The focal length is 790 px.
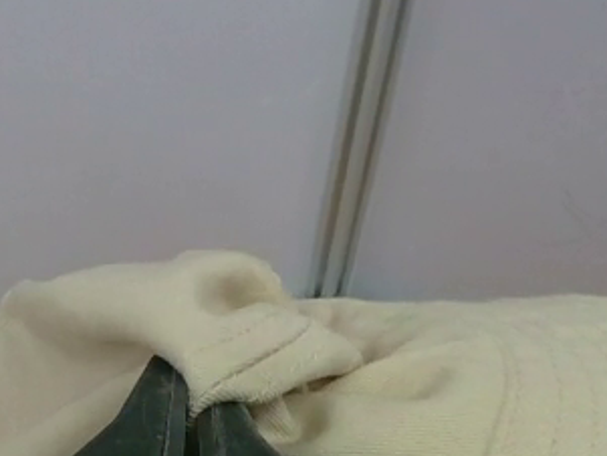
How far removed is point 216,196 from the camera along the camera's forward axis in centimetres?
61.8

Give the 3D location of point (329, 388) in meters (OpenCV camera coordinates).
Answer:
(0.004, 0.029, 0.142)

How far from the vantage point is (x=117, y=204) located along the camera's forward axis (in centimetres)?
54.1

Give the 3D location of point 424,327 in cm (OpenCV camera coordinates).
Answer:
(2.3, 2.0, 15.7)

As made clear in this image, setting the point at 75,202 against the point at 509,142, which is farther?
the point at 509,142

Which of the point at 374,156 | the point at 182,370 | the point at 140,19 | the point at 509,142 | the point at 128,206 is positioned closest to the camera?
the point at 182,370

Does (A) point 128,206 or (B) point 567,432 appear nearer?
(B) point 567,432

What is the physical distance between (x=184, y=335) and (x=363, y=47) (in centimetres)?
56.0

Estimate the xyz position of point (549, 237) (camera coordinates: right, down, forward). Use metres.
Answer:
(0.183, 0.008, 0.623)

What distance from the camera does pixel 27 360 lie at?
156 millimetres

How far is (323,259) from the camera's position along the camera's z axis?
780mm

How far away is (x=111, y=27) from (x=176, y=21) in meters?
0.049

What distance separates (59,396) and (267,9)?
0.450 meters

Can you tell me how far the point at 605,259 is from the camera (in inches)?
23.52

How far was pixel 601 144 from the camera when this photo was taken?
570mm

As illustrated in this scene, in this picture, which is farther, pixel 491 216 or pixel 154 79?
pixel 491 216

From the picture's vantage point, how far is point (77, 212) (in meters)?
0.517

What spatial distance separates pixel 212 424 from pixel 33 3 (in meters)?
0.370

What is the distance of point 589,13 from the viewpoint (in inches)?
21.53

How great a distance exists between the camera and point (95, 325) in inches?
5.57

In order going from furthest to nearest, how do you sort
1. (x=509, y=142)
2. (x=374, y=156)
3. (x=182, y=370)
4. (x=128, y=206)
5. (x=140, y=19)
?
(x=374, y=156), (x=509, y=142), (x=128, y=206), (x=140, y=19), (x=182, y=370)

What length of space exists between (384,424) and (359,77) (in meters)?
0.560

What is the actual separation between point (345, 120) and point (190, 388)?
59.0cm
